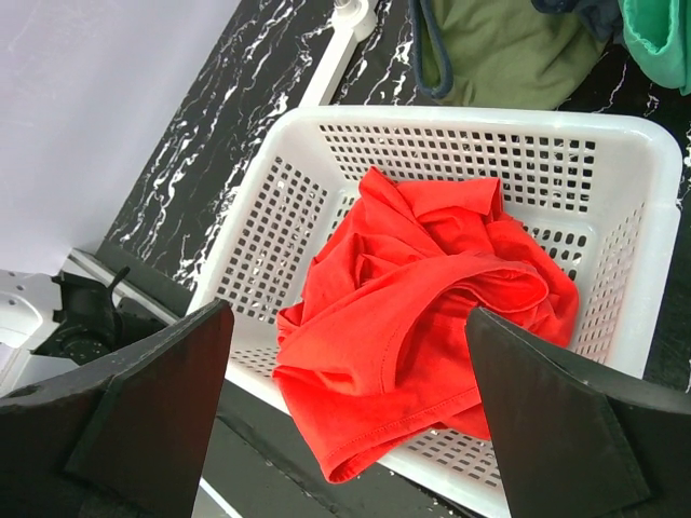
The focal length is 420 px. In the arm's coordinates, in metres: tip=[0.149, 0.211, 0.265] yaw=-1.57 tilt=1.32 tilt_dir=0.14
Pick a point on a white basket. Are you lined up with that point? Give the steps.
White basket: at (591, 180)
Where the gripper would land if lowered vertically: (465, 380)
Offset right in the picture ≈ 0.104 m
Offset up in the picture ≈ 0.144 m
Picture right, in the arm's axes = (cos(yaw), sin(yaw)) = (cos(-1.57), sin(-1.57)) = (0.001, -1.000)
Picture up, in the arm's axes = (-sin(yaw), cos(yaw)) = (1.000, 0.001)
Move = offset right · picture right + offset up · picture up = 0.104 · (0.001, -1.000) + 0.144 · (1.000, 0.001) = (0.144, -0.104) m
Target = tip + move = (0.149, 0.211) + (0.144, -0.104) = (0.293, 0.107) m
Distance to move = √(0.144² + (-0.104)²) = 0.178 m
Lined up (within 0.02 m)? 0.178 ≥ 0.02, so no
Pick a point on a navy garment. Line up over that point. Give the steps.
Navy garment: at (600, 15)
Where the gripper would land if lowered vertically: (465, 380)
Offset right in the picture ≈ 0.137 m
Offset up in the picture ≈ 0.263 m
Picture right, in the arm's axes = (cos(yaw), sin(yaw)) = (cos(-1.57), sin(-1.57)) = (0.001, -1.000)
Picture up, in the arm's axes = (-sin(yaw), cos(yaw)) = (1.000, 0.001)
Move = offset right · picture right + offset up · picture up = 0.137 · (0.001, -1.000) + 0.263 · (1.000, 0.001) = (0.263, -0.137) m
Target = tip + move = (0.149, 0.211) + (0.263, -0.137) = (0.412, 0.074) m
Distance to move = √(0.263² + (-0.137)²) = 0.297 m
Lined up to begin with (within 0.02 m)? 0.297 ≥ 0.02, so no
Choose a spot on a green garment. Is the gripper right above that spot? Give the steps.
Green garment: at (516, 56)
Where the gripper would land if lowered vertically: (465, 380)
Offset right in the picture ≈ 0.074 m
Offset up in the picture ≈ 0.295 m
Picture right, in the arm's axes = (cos(yaw), sin(yaw)) = (cos(-1.57), sin(-1.57)) = (0.001, -1.000)
Picture up, in the arm's axes = (-sin(yaw), cos(yaw)) = (1.000, 0.001)
Move = offset right · picture right + offset up · picture up = 0.074 · (0.001, -1.000) + 0.295 · (1.000, 0.001) = (0.295, -0.074) m
Target = tip + move = (0.149, 0.211) + (0.295, -0.074) = (0.444, 0.137) m
Distance to move = √(0.295² + (-0.074)²) = 0.304 m
Lined up (within 0.02 m)? 0.304 ≥ 0.02, so no
